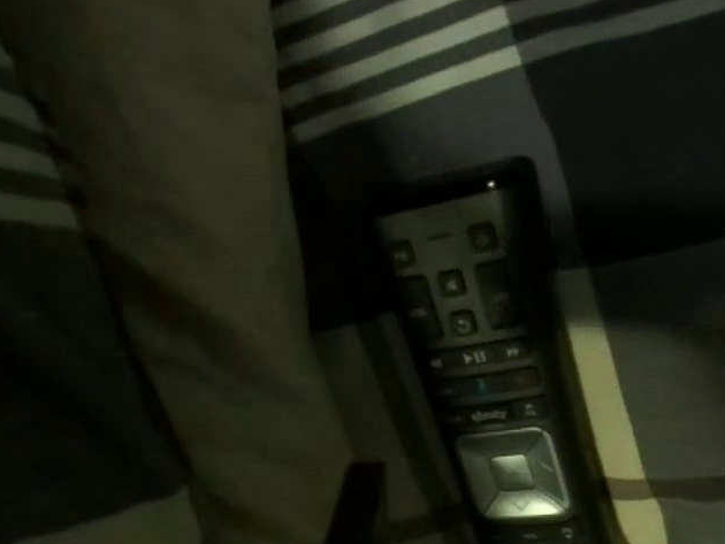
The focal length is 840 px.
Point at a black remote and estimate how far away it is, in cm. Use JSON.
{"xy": [462, 227], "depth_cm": 24.4}
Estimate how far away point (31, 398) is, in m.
0.155
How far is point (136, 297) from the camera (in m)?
0.222
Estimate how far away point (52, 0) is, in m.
0.203
